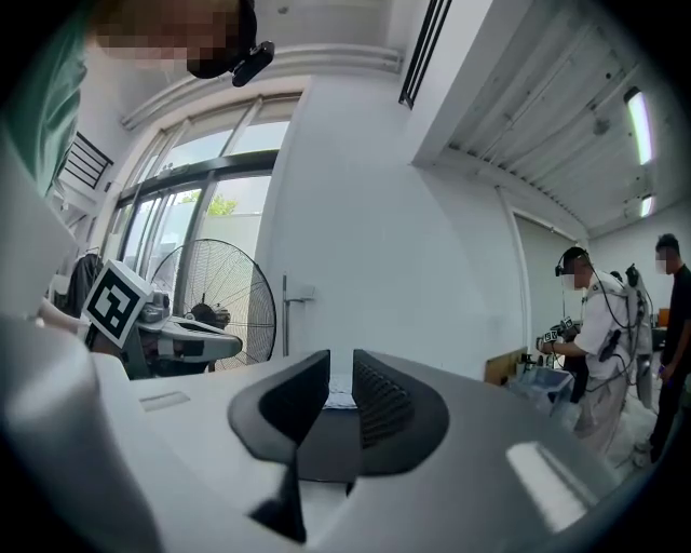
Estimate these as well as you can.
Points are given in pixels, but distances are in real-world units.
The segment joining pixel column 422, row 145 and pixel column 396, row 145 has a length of 31.3 centimeters.
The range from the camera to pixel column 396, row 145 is 125.1 centimeters.
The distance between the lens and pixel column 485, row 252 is 109.6 centimeters.
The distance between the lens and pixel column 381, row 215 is 109.0 centimeters.
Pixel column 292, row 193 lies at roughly 109.1 centimeters from the camera.
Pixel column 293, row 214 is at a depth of 105.8 centimeters.
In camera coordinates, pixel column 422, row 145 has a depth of 102.5 centimeters.
